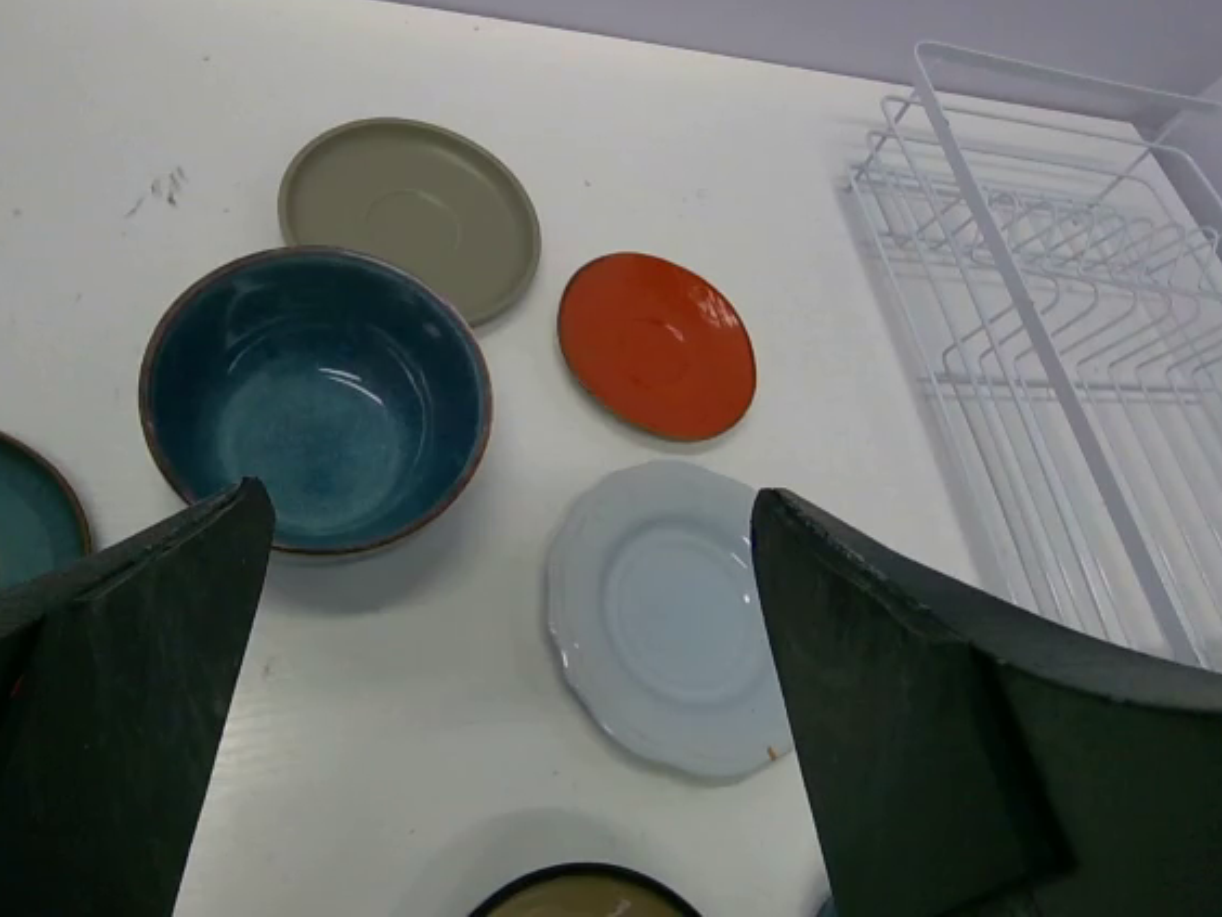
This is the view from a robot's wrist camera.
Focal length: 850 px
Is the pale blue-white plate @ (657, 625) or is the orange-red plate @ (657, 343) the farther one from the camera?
The orange-red plate

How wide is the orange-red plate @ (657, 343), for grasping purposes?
0.12 m

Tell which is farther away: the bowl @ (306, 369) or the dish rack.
The dish rack

